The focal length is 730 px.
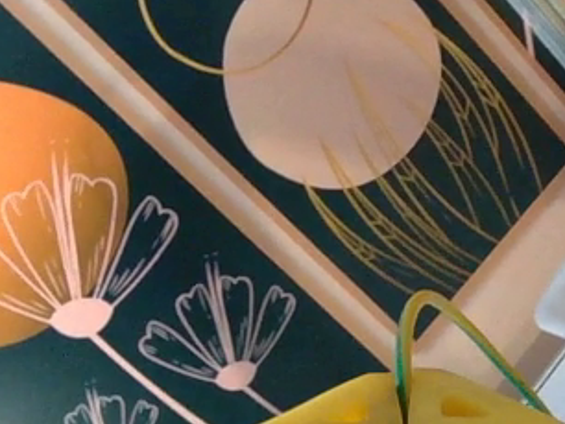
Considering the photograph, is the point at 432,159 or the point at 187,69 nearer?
the point at 187,69

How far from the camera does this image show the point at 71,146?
0.758 metres

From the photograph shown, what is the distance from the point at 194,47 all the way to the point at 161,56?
35mm

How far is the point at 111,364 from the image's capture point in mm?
787

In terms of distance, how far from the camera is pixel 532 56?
854mm

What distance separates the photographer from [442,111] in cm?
83.8

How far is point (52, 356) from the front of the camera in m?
0.774

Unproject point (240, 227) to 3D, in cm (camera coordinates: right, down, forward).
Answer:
(-4.3, 1.5, 80.3)

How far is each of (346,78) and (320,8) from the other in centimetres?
8.3

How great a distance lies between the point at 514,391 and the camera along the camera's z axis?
847mm

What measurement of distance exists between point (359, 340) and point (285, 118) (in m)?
0.264

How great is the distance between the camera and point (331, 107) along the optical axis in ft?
2.662

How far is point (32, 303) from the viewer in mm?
765

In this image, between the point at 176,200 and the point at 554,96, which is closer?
the point at 176,200

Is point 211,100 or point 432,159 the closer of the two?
point 211,100

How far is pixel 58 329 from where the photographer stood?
77.2 cm

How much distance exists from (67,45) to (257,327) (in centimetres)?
35.2

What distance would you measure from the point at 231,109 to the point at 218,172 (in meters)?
0.068

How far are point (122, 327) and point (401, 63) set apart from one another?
16.31 inches

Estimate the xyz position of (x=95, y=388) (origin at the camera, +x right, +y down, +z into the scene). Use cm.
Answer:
(-18.5, 17.5, 78.5)

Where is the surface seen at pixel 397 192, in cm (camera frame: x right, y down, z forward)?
(13.4, -2.3, 83.7)
